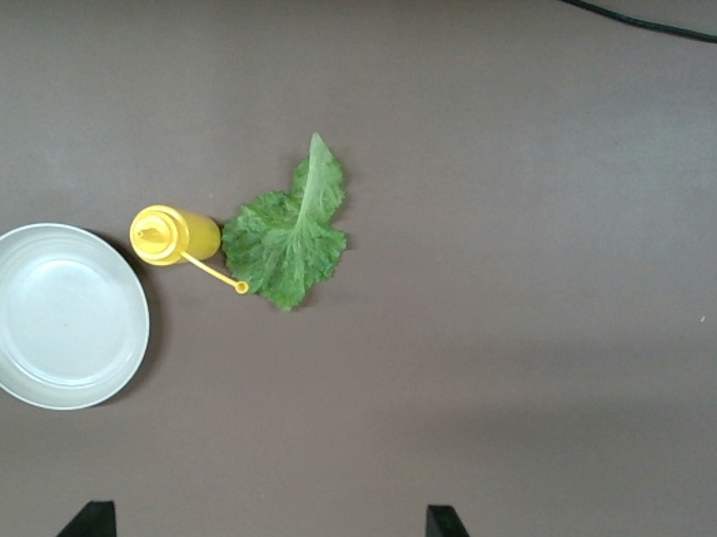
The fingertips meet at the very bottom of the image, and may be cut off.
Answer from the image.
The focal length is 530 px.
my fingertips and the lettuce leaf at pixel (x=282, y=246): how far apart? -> It measures 40.2 cm.
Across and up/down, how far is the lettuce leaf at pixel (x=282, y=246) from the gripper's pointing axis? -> The gripper should go 1.5 cm to the left and 9.5 cm up.
